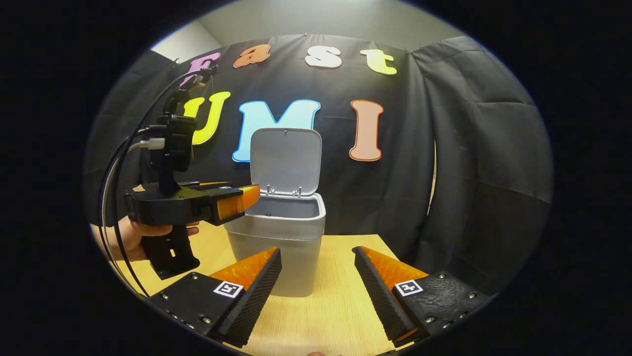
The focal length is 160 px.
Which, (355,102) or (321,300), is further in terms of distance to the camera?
(355,102)

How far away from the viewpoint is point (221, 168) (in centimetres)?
58.0

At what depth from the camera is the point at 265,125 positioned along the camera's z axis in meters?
0.55

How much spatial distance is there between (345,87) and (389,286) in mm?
728

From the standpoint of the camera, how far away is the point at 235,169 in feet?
1.92

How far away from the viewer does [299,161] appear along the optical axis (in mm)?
399

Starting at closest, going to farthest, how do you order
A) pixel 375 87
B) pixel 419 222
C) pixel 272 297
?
pixel 272 297
pixel 375 87
pixel 419 222

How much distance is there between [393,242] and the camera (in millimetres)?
692

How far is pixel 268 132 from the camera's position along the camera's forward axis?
0.37m

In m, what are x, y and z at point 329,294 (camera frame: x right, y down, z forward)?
(0.030, 0.330, 0.307)

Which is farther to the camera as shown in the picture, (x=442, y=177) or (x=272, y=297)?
(x=442, y=177)

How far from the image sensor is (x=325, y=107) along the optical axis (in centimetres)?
55.9

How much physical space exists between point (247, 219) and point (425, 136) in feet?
2.48

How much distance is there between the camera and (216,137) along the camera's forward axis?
0.55 meters

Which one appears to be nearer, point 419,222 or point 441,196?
point 441,196

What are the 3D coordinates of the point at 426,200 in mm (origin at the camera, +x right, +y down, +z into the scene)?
(517, 95, 606)

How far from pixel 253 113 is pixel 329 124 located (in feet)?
1.03

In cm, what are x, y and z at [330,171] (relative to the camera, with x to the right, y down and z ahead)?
(5.2, -4.9, 61.5)

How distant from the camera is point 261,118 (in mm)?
544

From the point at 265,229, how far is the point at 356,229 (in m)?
0.56

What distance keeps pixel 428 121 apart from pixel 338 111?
0.43m

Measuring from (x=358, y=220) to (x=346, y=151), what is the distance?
35.6 centimetres

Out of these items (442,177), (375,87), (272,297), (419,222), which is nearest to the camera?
(272,297)
